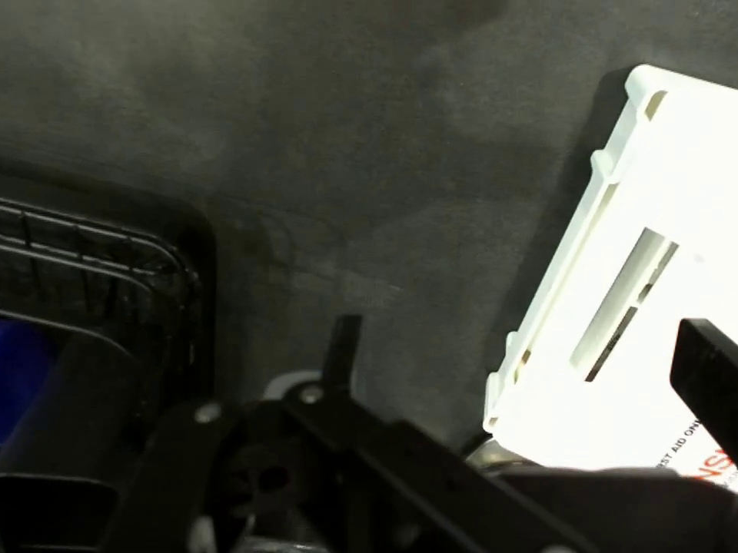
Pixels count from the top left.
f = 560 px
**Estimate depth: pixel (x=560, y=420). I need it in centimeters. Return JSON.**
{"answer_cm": 30.6}

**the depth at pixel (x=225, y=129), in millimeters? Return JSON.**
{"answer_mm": 308}

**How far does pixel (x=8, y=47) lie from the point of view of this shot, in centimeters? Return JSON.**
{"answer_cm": 30.2}

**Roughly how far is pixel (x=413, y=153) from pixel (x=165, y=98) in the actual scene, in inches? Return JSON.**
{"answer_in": 5.2}

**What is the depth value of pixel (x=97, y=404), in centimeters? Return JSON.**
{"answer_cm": 27.0}

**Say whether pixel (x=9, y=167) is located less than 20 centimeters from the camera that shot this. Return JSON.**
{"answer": false}

